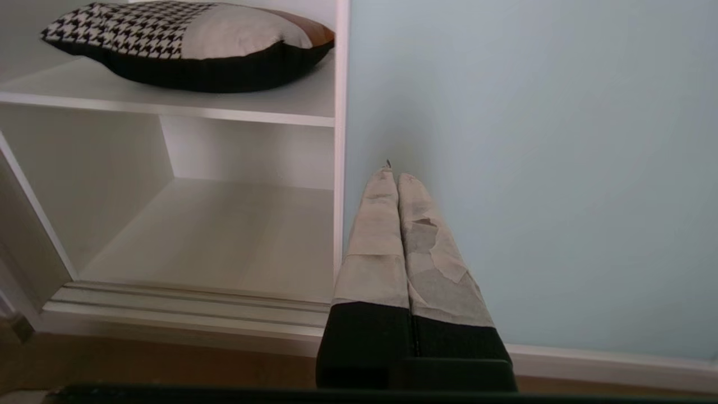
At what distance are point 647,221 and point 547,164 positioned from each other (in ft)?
0.680

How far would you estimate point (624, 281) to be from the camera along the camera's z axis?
2.128 ft

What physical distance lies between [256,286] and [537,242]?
2.011ft

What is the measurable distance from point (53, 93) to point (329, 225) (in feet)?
2.135

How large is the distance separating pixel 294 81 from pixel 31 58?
504mm

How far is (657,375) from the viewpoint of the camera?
0.770 metres

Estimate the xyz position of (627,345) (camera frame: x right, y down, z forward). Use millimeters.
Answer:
(563, 300, 756)

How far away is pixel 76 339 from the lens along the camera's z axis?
79.1 centimetres

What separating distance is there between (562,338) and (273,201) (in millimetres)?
815

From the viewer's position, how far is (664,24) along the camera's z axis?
1.352 ft

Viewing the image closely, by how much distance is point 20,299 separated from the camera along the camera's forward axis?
29.20 inches

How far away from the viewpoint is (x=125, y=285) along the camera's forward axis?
33.04 inches

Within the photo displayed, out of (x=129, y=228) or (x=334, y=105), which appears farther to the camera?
(x=129, y=228)

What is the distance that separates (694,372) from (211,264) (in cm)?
109.7

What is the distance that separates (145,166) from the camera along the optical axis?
40.52 inches

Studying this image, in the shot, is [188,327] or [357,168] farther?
[188,327]

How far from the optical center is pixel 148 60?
1.935 ft

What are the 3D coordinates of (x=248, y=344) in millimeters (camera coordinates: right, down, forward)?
(-243, 306, 783)

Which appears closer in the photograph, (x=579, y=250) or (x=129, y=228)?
(x=579, y=250)

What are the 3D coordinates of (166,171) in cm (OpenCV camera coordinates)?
(-60.1, -9.6, 112.2)

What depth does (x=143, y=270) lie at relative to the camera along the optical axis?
0.873 metres
